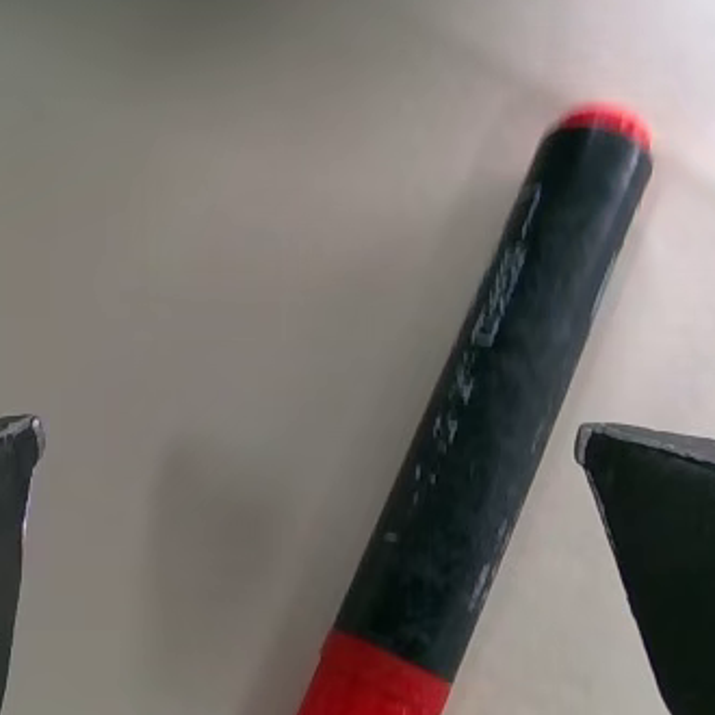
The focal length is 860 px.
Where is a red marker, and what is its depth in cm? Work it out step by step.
Position in the image: (488, 419)
Opposite edges: (400, 470), (516, 518)
Size in pixels = sqrt((516 - 400)^2 + (518 - 470)^2) = 126 px
Real size ≈ 1.7 cm
Depth = focal length * real size / size in pixels = 860 * 1.7 / 126 = 11.6 cm
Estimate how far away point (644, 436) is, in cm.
9.3
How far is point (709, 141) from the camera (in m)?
0.148
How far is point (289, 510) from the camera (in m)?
0.129
